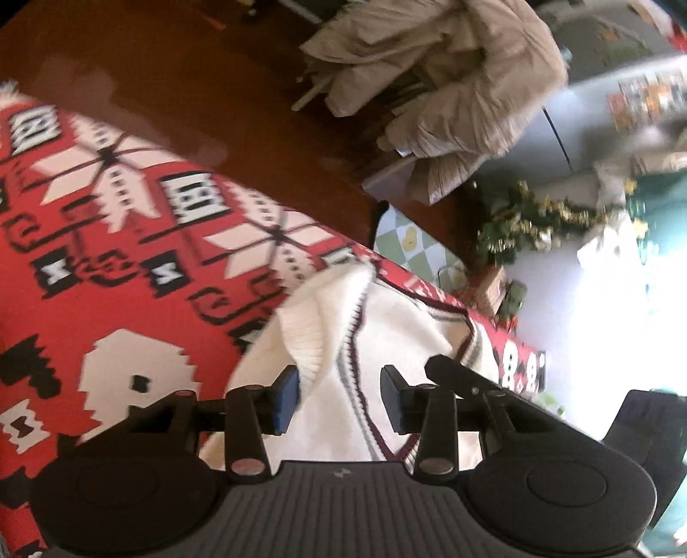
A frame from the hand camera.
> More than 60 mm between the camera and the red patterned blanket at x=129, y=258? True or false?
True
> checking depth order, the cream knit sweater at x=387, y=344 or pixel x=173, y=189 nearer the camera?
Pixel x=173, y=189
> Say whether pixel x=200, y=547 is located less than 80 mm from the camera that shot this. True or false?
True
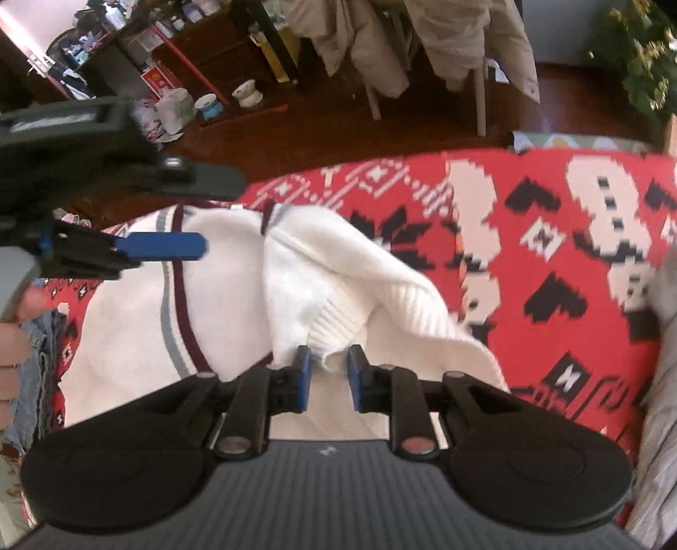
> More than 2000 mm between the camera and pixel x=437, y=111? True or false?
False
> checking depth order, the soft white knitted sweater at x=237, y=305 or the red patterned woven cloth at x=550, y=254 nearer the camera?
The red patterned woven cloth
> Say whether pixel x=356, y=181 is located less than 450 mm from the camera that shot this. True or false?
True
